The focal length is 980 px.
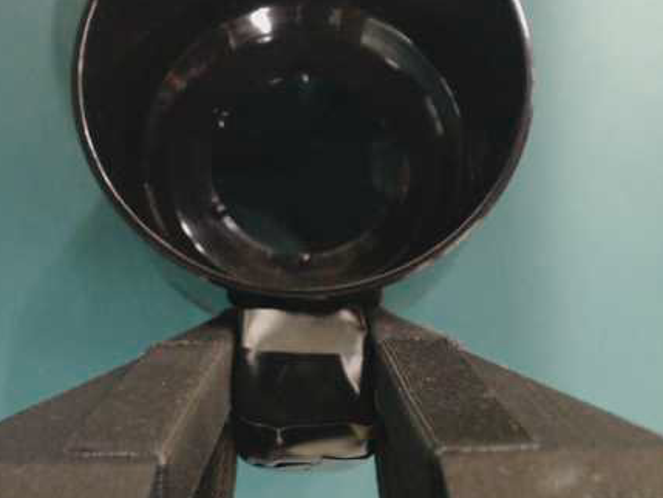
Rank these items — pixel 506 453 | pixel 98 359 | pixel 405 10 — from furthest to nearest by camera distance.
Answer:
pixel 98 359 > pixel 405 10 > pixel 506 453

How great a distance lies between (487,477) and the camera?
0.09 m

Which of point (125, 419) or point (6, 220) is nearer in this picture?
point (125, 419)

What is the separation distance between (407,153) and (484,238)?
37 mm

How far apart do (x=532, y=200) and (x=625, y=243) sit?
0.84 inches

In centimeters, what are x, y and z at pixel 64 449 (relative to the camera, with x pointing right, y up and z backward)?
(-2.6, -1.9, -9.4)

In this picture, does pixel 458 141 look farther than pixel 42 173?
No

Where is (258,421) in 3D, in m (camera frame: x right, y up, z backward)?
(-0.010, -0.023, -0.130)

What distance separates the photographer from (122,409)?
10.5cm

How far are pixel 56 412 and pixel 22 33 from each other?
13.1 centimetres

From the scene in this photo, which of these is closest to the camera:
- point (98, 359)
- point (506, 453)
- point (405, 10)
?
point (506, 453)

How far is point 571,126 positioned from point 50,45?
0.11 m

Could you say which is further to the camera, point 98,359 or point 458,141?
point 98,359

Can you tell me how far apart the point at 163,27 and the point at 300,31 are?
0.085 feet

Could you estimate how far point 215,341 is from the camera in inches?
5.27

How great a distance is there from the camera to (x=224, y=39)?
174 mm

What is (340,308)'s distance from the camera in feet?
0.44

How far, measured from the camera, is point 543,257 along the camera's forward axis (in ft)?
0.68

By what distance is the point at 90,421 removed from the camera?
3.98 inches

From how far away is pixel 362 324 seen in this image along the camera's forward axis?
13.5 centimetres

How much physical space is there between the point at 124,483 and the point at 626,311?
0.14m

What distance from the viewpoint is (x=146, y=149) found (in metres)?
0.17

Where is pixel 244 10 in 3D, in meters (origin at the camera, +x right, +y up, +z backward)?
(-0.015, 0.041, -0.172)
